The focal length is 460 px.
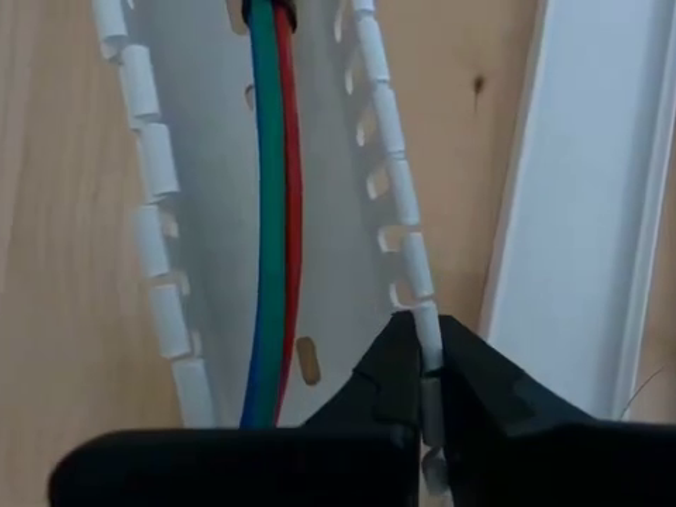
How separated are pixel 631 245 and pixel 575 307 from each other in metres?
0.031

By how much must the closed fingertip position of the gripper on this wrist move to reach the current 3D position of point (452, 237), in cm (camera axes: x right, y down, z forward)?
(1.6, -2.4, 3.2)

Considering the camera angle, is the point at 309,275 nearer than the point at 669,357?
Yes

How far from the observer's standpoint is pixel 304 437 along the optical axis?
0.036 meters

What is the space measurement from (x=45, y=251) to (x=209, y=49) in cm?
6.7

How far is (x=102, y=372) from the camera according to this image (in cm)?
12.5

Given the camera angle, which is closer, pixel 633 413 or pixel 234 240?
pixel 234 240

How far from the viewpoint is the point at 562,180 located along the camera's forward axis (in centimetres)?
14.5

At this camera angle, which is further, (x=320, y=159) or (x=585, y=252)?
(x=585, y=252)

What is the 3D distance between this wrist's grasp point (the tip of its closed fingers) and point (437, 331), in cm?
1.9

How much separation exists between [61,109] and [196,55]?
0.039 m

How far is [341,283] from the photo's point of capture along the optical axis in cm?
11.9

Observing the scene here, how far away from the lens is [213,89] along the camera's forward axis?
0.123 metres

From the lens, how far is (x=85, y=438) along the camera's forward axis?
0.123 meters

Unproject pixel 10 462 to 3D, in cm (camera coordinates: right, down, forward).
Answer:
(-8.1, 5.2, 12.1)

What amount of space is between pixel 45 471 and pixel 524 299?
0.460 ft

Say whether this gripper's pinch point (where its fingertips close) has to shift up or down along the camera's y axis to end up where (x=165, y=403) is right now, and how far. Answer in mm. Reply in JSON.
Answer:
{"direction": "down", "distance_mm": 21}

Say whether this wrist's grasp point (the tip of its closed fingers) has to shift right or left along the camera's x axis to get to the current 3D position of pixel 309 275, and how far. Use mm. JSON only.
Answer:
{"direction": "left", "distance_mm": 27}

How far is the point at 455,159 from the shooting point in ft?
0.464

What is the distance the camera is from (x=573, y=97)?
5.81 inches

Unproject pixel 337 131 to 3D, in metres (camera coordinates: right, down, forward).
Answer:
(0.000, -0.032, 0.122)

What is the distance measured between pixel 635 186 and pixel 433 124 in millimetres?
75

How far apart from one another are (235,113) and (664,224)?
14.5 cm

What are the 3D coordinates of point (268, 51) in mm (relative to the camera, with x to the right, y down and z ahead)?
(-17, -50, 116)

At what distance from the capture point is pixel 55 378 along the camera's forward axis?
0.123 m
